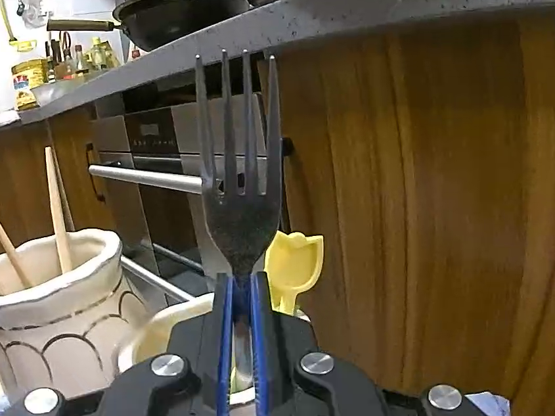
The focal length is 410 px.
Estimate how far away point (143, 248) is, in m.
0.865
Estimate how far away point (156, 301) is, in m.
0.909
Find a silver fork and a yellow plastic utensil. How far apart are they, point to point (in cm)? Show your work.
Silver fork: at (240, 215), depth ≈ 12.4 cm
Yellow plastic utensil: at (291, 260), depth ≈ 16.6 cm
Difference across the image ≈ 3.0 cm
Depth difference = 16.6 − 12.4 = 4.2 cm
Distance = √(difference across the image² + depth difference²) = √(3.0² + 4.2²) = 5.2 cm
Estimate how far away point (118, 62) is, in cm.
169.1
